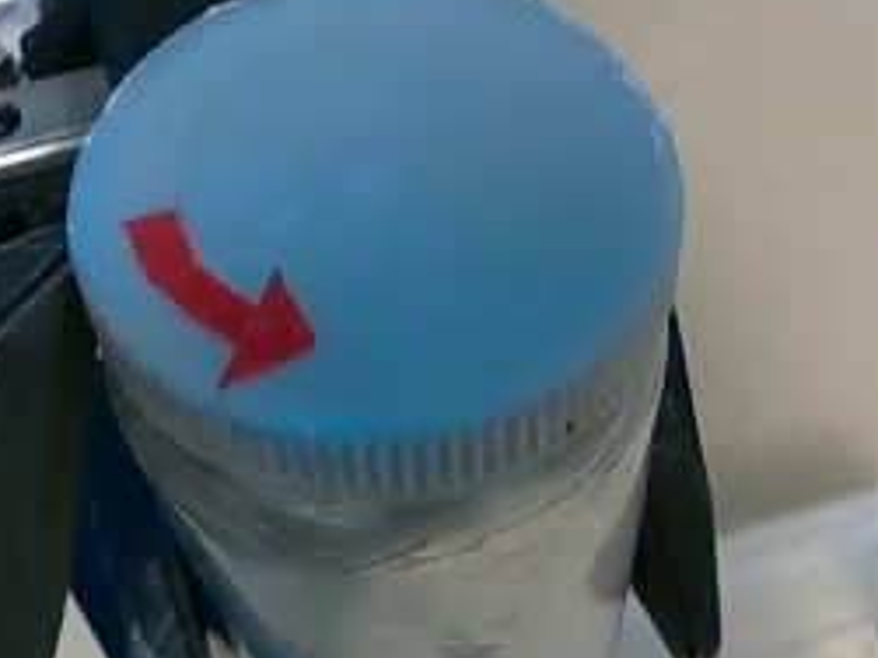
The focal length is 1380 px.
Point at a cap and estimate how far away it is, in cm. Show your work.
Position in the image: (376, 208)
Edge pixels: (71, 231), (680, 231)
Apparent size = 680 - 71 = 609 px
Real size ≈ 5.4 cm
Distance from the camera = focal length × real size / apparent size = 1380 × 5.4 / 609 = 12.2 cm
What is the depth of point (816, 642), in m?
0.299
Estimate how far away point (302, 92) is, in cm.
12.9
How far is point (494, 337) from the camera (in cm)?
11.4
